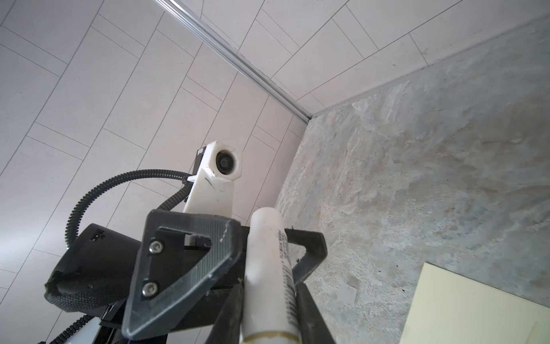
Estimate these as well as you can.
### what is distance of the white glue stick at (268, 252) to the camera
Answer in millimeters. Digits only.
99

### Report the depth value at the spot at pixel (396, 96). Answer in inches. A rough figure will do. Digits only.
17

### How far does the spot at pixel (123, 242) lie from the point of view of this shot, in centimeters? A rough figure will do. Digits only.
19

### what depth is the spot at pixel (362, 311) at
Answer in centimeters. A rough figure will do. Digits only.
31

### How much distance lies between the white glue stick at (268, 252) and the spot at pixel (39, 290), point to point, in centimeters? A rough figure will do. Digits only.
74

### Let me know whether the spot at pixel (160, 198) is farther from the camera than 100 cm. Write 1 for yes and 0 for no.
0

